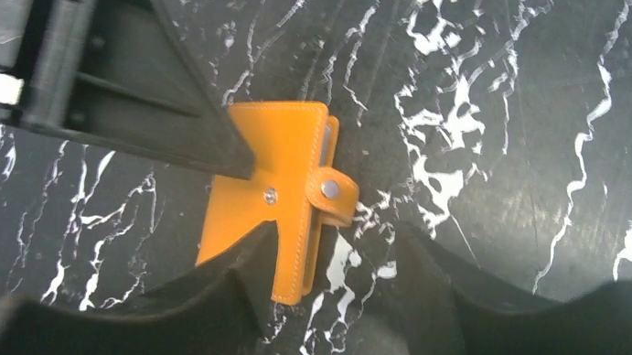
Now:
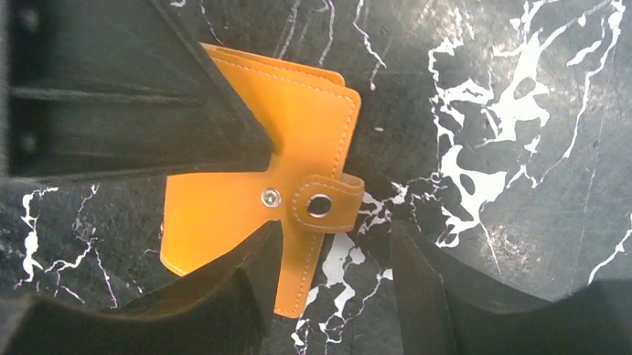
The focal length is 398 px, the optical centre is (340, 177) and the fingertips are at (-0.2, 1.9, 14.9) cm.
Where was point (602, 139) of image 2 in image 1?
[527, 137]
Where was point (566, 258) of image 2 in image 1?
[526, 237]
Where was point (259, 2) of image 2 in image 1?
[284, 82]
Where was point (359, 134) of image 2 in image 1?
[352, 158]
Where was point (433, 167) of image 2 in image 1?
[408, 175]
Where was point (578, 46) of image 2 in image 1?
[493, 78]
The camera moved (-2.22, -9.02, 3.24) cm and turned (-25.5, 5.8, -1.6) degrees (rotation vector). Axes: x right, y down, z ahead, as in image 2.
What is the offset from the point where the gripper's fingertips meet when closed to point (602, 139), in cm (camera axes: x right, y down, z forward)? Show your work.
Match in image 1: (527, 137)
Lens distortion: small
With the camera's turn undone = (527, 137) rotated by (25.5, -5.8, 1.6) degrees = (508, -52)
Disparity in y = -52 - 139 = -191 px
Pixels from centre = -52 - 177 = -229 px
Depth = (focal length × move down - pixels from centre × move ahead) / disparity = (398 × (-9.02) - (-229) × 3.24) / (-191) = (-3589.96 - (-741.96)) / (-191) = -2848 / (-191) = 14.9 cm
Right of the camera = (x - centre x) × depth / focal length = (602 - 340) × 14.9 / 398 = 9.8 cm
Down from the camera = (y - centre y) × depth / focal length = (139 - 177) × 14.9 / 398 = -1.4 cm
From the fingertips = (right, down, depth) - fingertips = (9.8, -1.4, 14.9) - (-0.2, 1.9, 14.9) = (10.0, -3.3, 0.0) cm
Between the fingers? no
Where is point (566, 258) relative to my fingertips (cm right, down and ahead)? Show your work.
Match in image 1: (526, 237)
Lens distortion: small
With the camera's turn undone = (526, 237) rotated by (25.5, -5.8, 1.6) degrees = (484, 62)
Disparity in y = 62 - 258 = -196 px
Pixels from centre = 62 - 177 = -115 px
Depth = (focal length × move down - pixels from centre × move ahead) / disparity = (398 × (-9.02) - (-115) × 3.24) / (-196) = (-3589.96 - (-372.6)) / (-196) = -3217.36 / (-196) = 16.4 cm
Right of the camera = (x - centre x) × depth / focal length = (566 - 340) × 16.4 / 398 = 9.3 cm
Down from the camera = (y - centre y) × depth / focal length = (258 - 177) × 16.4 / 398 = 3.3 cm
From the fingertips = (right, down, depth) - fingertips = (9.3, 3.3, 16.4) - (-0.2, 1.9, 14.9) = (9.5, 1.4, 1.5) cm
Between the fingers? no
